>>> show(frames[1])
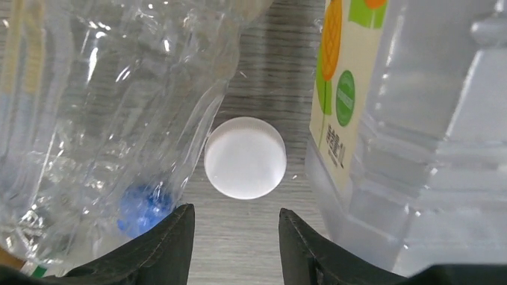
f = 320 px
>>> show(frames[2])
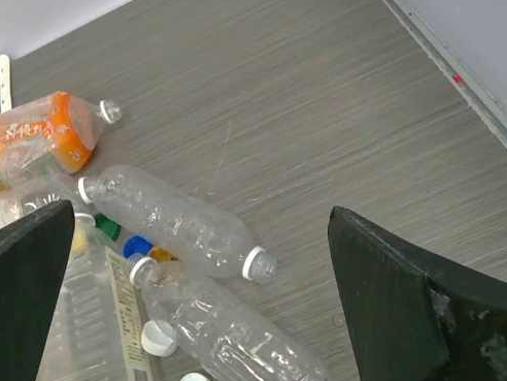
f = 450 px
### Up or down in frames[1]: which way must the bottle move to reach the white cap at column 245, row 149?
down

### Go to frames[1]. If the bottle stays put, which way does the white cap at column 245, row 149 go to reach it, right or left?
left

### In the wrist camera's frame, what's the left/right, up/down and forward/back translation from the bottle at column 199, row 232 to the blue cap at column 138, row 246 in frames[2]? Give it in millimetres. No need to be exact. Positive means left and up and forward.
[68, -25, 66]

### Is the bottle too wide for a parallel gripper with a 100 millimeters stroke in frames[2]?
no

